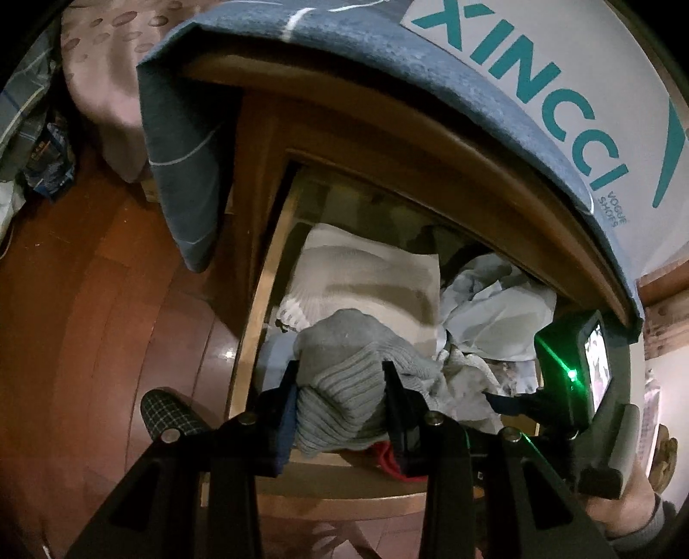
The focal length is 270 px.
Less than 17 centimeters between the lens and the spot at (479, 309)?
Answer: No
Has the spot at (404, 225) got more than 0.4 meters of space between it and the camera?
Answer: No
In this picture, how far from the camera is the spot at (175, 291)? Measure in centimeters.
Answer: 43.9 centimeters
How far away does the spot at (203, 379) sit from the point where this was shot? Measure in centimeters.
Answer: 42.2 centimeters
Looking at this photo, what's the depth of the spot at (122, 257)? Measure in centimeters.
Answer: 41.1 centimeters
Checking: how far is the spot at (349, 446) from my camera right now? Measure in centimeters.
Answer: 10.7 centimeters
